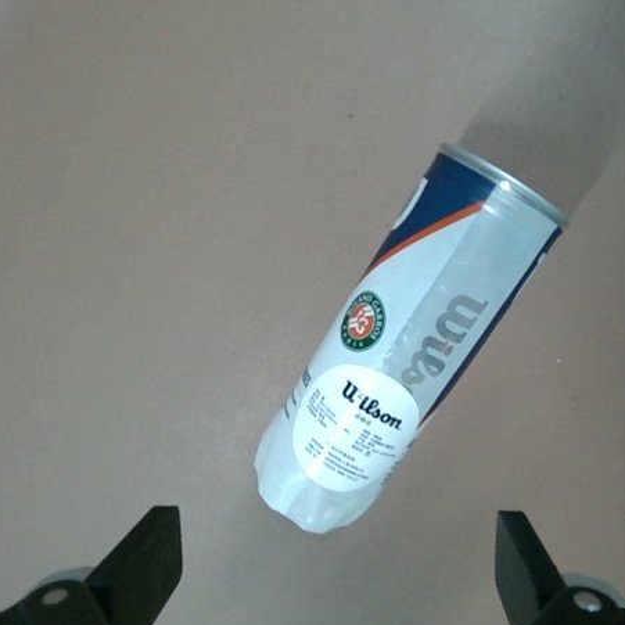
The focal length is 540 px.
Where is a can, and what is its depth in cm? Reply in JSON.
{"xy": [471, 234], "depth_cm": 24.1}
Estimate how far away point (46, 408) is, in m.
0.381
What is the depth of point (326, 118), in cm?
30.7
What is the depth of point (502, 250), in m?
0.243
